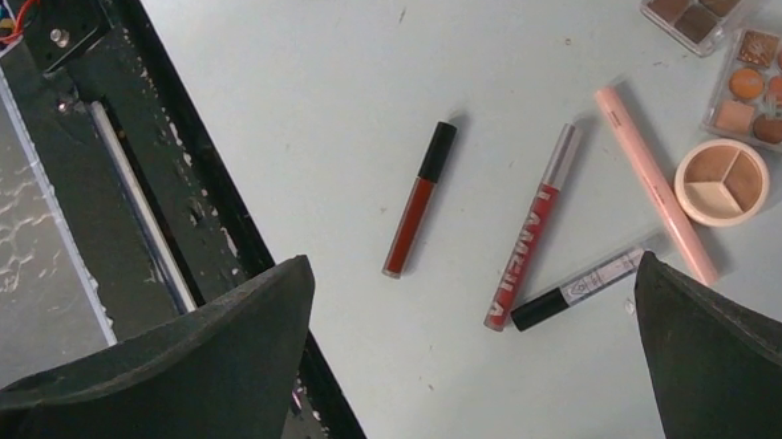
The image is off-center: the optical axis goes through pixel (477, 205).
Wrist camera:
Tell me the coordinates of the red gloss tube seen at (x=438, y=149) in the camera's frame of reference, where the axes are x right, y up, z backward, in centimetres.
(-2.5, 3.6, -36.6)
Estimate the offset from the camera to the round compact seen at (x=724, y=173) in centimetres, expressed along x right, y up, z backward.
(13.8, 1.8, -31.9)
